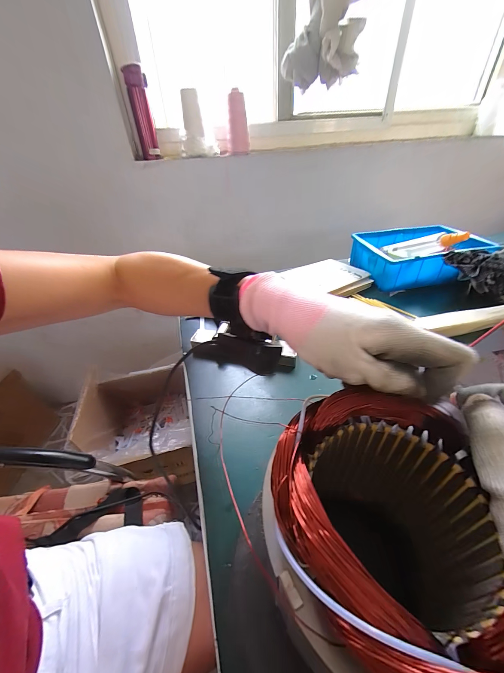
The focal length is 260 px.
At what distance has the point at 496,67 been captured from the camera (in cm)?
107.3

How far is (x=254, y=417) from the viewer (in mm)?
370

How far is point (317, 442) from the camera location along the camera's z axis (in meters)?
0.184

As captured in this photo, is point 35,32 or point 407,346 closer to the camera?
point 407,346

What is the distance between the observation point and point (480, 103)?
105.4 centimetres

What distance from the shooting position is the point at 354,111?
948mm

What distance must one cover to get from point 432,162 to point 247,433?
4.633 ft

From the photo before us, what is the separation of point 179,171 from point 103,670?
1086 millimetres

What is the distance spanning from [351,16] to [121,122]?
2.389 feet

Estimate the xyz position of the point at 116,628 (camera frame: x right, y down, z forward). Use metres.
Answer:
(-0.169, 0.364, 0.320)

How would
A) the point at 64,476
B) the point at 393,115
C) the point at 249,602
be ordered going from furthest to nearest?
the point at 393,115
the point at 64,476
the point at 249,602

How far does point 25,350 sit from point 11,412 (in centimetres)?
24.3

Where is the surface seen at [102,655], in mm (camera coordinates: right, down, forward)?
(-175, 372, 300)

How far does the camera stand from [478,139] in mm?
1101

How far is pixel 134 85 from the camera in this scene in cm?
68.5

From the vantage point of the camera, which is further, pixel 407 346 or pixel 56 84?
pixel 56 84

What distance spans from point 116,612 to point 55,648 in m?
0.083

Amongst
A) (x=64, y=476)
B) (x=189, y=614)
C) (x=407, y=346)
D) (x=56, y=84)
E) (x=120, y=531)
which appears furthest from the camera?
(x=56, y=84)

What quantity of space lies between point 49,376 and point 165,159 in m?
0.971

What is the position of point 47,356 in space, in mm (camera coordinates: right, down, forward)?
(-850, 85, 1063)

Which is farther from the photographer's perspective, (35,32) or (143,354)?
(143,354)

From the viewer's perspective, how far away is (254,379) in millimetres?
426

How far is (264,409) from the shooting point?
381mm
